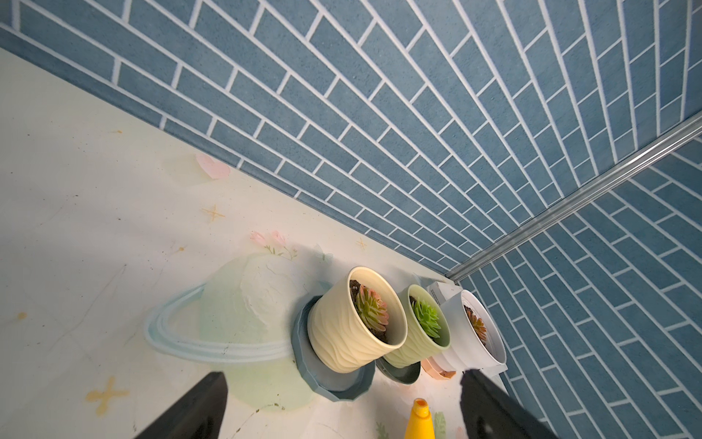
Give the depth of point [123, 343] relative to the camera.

Approximately 8.4 in

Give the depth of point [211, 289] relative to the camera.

Approximately 11.4 in

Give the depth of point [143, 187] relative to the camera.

Approximately 12.1 in

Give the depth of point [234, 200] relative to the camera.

Approximately 15.6 in

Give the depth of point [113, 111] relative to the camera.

Approximately 13.6 in

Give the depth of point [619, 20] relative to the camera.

Approximately 15.5 in

